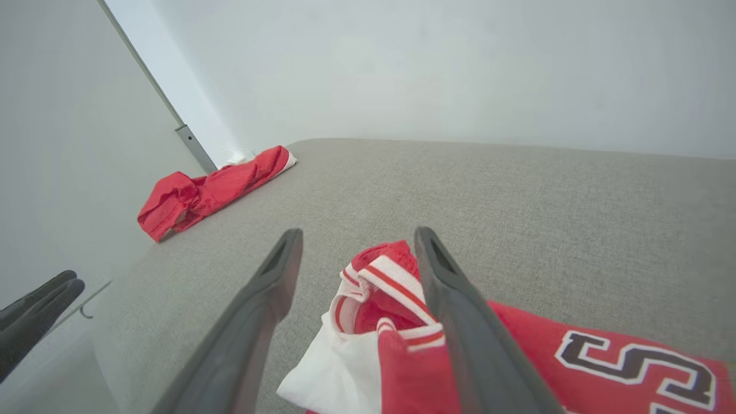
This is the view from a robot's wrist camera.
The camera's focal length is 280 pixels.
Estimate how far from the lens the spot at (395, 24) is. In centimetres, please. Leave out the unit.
48.8
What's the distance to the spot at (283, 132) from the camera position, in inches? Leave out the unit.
34.4
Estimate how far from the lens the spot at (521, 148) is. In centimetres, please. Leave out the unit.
35.1
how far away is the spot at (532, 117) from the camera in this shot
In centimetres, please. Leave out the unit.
45.6
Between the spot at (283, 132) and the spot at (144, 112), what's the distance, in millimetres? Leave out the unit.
464
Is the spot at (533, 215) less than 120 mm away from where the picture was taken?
No.
